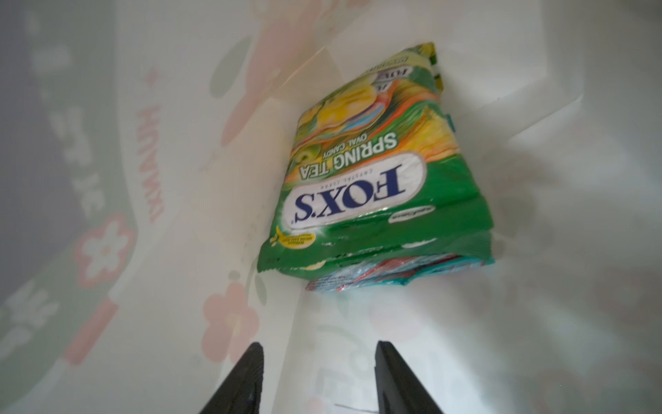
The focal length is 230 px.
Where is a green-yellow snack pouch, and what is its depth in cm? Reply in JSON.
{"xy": [372, 171], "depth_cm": 15.3}
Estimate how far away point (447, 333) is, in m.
0.142
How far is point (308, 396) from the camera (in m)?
0.162
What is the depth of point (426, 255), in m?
0.140
